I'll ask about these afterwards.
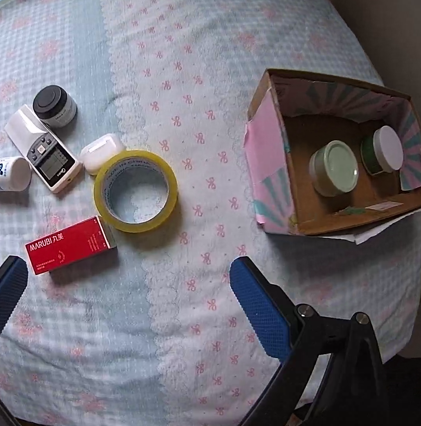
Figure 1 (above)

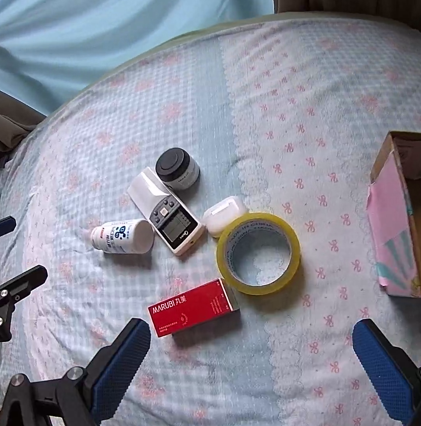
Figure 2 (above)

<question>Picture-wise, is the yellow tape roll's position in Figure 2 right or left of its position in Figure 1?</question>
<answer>right</answer>
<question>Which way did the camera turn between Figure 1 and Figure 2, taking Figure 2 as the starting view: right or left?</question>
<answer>right</answer>
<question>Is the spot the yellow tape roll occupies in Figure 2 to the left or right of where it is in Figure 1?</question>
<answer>right</answer>
